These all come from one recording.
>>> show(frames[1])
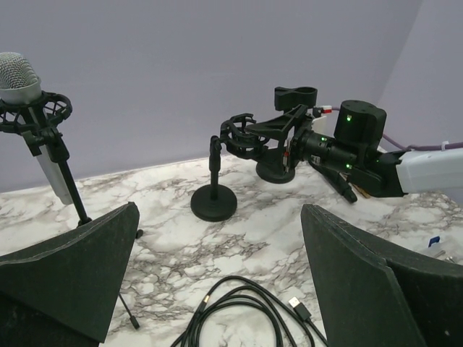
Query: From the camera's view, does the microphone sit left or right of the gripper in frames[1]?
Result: Left
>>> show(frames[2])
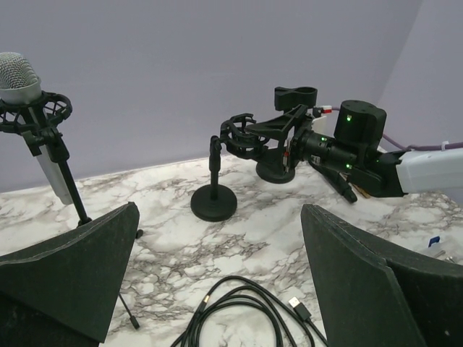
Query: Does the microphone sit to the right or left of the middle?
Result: Left
